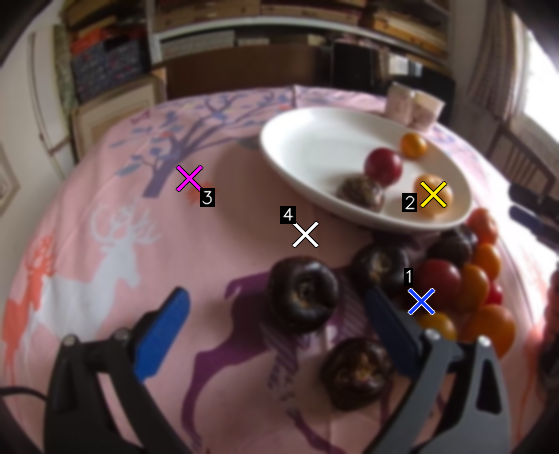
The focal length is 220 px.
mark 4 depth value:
16.9cm
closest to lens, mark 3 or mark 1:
mark 1
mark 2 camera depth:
15.3cm
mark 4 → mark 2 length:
12.3cm
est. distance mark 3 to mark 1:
24.2cm
